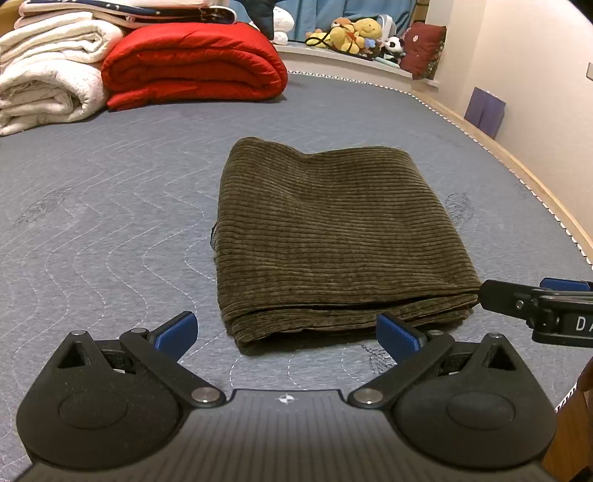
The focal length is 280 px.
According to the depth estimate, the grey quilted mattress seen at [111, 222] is 350 mm from the camera.
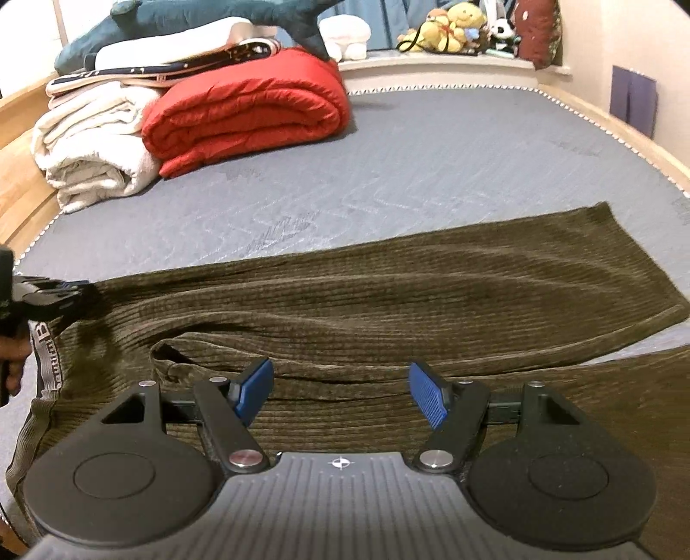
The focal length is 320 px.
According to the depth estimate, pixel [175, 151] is 820 mm from the camera.
